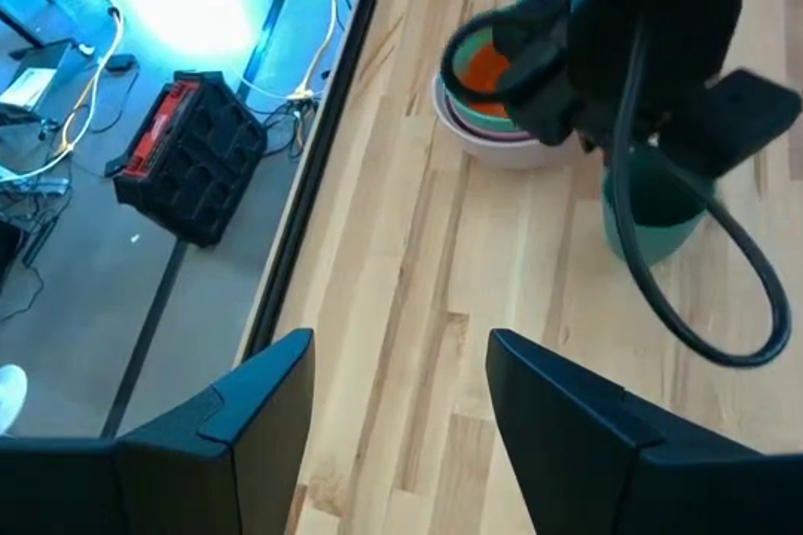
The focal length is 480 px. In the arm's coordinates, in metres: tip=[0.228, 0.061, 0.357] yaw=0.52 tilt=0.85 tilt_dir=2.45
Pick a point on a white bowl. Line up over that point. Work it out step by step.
White bowl: at (503, 155)
Where the gripper would land: (525, 460)
Error right in the image ≈ 0.024 m (as if seen from straight overhead; perspective puts the point's pixel left of the landing spot)
Error up in the image ≈ 0.278 m
Image right, in the arm's axes = (cos(yaw), sin(yaw)) = (cos(0.52), sin(0.52)) = (0.868, 0.497)
Image up, in the arm's axes = (-sin(yaw), cos(yaw)) = (-0.497, 0.868)
Move = error right × image right + error up × image up = 0.024 × (0.868, 0.497) + 0.278 × (-0.497, 0.868) = (-0.117, 0.253) m
Target = tip + move = (0.228, 0.061) + (-0.117, 0.253) = (0.111, 0.314) m
Length of the move = √((-0.117)² + 0.253²) = 0.279 m
Lined up before the move (within 0.02 m)? 0.279 ≥ 0.02, so no
